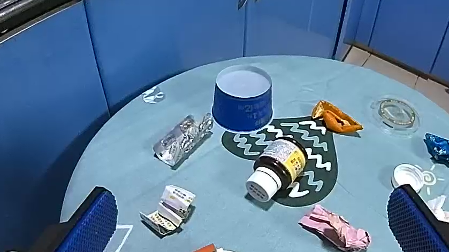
Question: Panning which way, left or right, would be a mistake if you want the light blue cloth at pixel (x=365, y=89) centred in the shot?
Answer: left

Question: To help a person at the camera spot the silver foil pack, should I tell them it's right or left of the orange wrapper at pixel (x=335, y=118)?
Answer: left

Question: From the camera, which is not to the right of the other, the blue paper cup or the orange wrapper at pixel (x=335, y=118)?
Answer: the blue paper cup

Question: Pulling the crumpled pink wrapper at pixel (x=333, y=233) toward the side edge of the photo it's farthest from: right or left?
Answer: left

